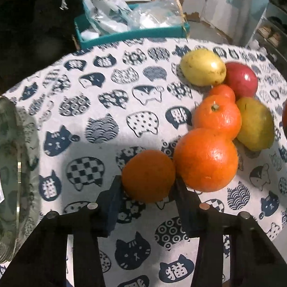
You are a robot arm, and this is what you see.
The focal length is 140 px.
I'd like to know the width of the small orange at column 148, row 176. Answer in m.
approx. 0.04 m
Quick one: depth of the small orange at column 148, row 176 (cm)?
approx. 10 cm
